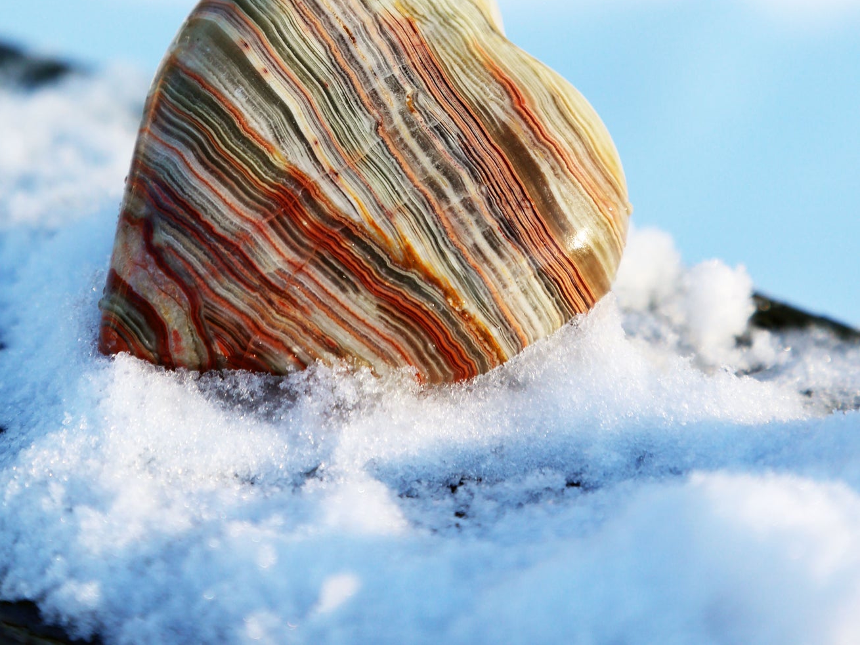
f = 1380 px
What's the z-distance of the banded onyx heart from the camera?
13.0 cm
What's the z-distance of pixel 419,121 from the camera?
13.3 cm
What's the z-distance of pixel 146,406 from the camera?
12.8 cm
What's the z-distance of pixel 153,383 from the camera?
13.0 cm
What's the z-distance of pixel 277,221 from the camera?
13.0 cm
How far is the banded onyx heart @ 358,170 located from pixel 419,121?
0.8 cm
